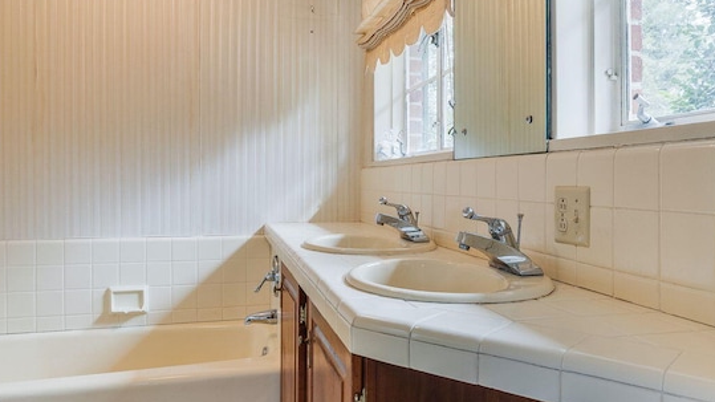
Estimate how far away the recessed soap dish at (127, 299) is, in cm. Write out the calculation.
Endpoints: (106, 301), (147, 301)
Actual span: about 19.7 cm
Span in the image = 147 - 106 = 41 px
Focal length: about 540 px
Distance = focal length * actual span / span in the image = 540 * 19.7 / 41 = 259.5 cm
